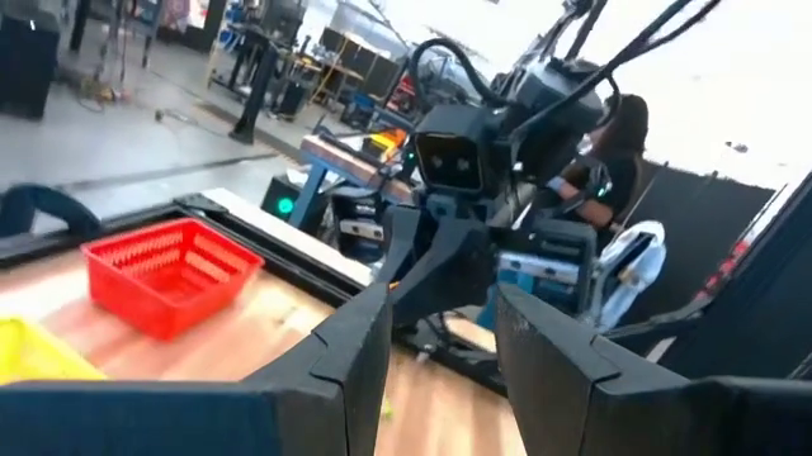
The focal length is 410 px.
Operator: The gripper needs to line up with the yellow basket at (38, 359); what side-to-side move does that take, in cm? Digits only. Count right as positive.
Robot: -26.6
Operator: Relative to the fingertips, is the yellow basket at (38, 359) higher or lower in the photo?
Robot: lower
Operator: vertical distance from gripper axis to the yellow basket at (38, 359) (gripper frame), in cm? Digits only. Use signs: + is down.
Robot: +12.3
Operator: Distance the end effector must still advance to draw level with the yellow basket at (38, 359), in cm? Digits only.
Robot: 13.7
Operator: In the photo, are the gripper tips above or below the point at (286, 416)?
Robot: above
